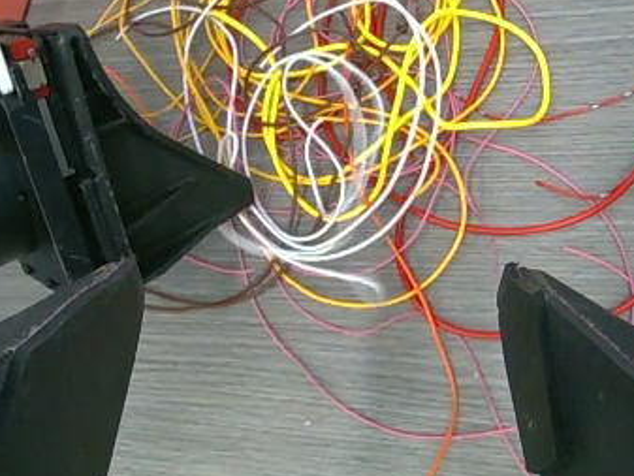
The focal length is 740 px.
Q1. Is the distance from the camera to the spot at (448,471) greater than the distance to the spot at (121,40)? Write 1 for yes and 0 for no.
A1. 0

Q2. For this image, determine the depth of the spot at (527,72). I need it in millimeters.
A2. 328mm

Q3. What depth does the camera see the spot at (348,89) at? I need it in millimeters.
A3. 346mm

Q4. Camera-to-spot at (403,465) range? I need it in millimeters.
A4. 311mm

